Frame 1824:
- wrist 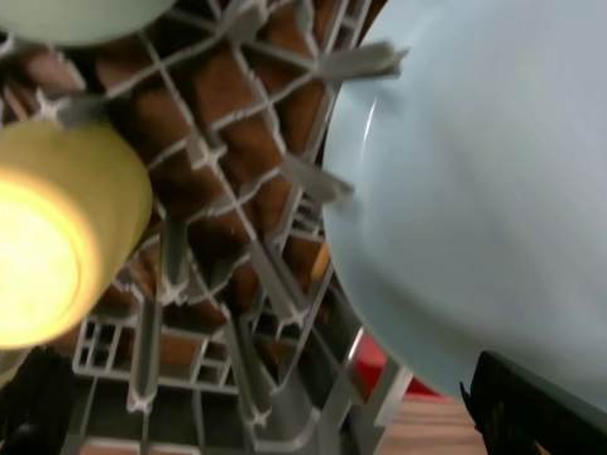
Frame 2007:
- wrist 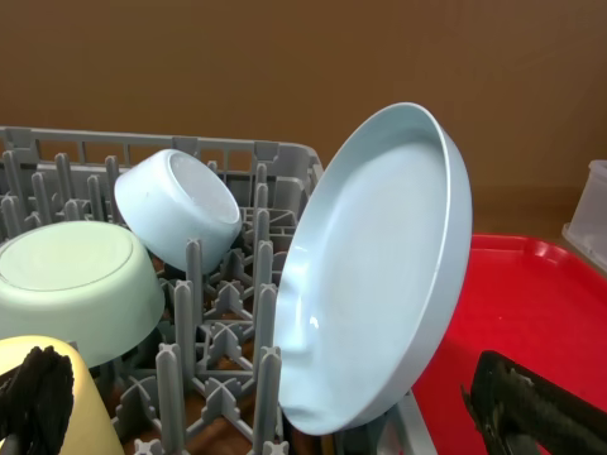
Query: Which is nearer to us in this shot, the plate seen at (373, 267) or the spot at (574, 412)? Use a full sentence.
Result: The plate seen at (373, 267) and the spot at (574, 412) differ in depth, and the closer of them is the spot at (574, 412).
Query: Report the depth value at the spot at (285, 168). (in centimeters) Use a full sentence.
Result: The range from the camera to the spot at (285, 168) is 48.9 cm.
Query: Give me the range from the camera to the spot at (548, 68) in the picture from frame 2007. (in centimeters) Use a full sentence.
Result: The z-distance from the camera to the spot at (548, 68) in the picture from frame 2007 is 63.2 cm.
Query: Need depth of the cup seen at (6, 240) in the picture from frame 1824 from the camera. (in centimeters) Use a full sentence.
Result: The range from the camera to the cup seen at (6, 240) in the picture from frame 1824 is 10.5 cm.
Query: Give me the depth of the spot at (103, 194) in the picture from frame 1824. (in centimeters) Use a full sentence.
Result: From where the picture was taken, the spot at (103, 194) in the picture from frame 1824 is about 12.9 cm away.
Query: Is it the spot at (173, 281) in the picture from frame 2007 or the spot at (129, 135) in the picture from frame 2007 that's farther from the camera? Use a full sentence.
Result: Measured from the camera, the farther of the spot at (173, 281) in the picture from frame 2007 and the spot at (129, 135) in the picture from frame 2007 is the spot at (129, 135) in the picture from frame 2007.
